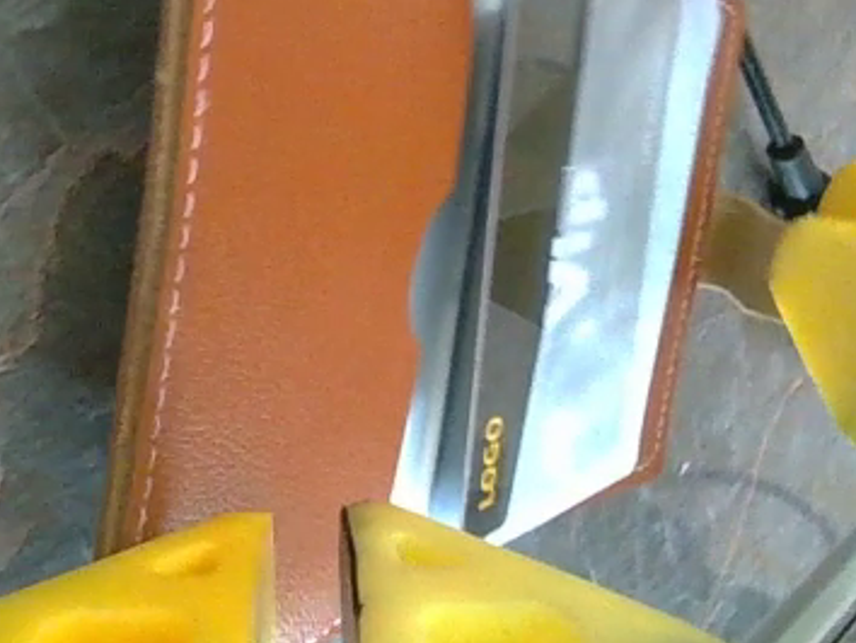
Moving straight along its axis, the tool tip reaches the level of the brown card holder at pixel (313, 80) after 32 mm.
